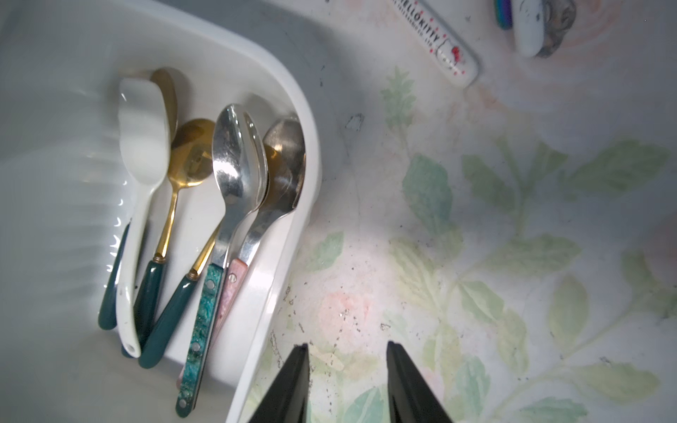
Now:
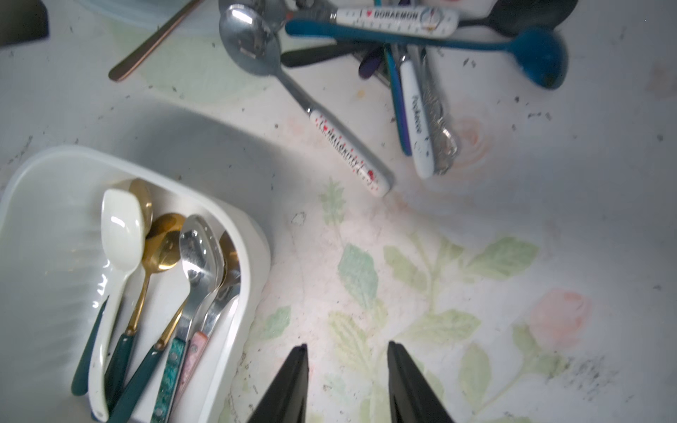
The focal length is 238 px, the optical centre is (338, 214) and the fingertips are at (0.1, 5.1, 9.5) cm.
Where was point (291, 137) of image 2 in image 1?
[346, 13]
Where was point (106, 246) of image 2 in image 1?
[125, 156]
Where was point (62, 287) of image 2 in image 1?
[76, 205]
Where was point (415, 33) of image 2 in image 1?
out of view
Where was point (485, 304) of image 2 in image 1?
[589, 227]
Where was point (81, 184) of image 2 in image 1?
[94, 70]
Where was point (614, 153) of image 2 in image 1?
out of view
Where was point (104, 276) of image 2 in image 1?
[123, 198]
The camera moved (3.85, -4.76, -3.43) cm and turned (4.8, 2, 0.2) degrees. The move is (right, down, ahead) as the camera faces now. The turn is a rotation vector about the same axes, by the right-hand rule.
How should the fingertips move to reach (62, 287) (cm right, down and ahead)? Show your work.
Match in image 1: (76, 205)
Lens distortion: small, but non-square pixels can throw off triangulation
Estimated depth ≈ 19.1 cm
Right of the camera ≈ -22.2 cm
Down from the camera ≈ 5.4 cm
From the fingertips = (right, down, depth) − fingertips = (-22.2, 5.4, 19.1) − (0.1, 5.1, 9.5) = (-22.3, 0.3, 9.6) cm
Between the fingers? no
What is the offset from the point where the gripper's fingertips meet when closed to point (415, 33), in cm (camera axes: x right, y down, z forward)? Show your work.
Match in image 1: out of view, so can't triangulate
Estimated depth ≈ 16.2 cm
Right of the camera ≈ 5.3 cm
Down from the camera ≈ -11.6 cm
From the fingertips = (right, down, depth) − fingertips = (5.3, -11.6, 16.2) − (0.1, 5.1, 9.5) = (5.2, -16.7, 6.7) cm
Between the fingers? no
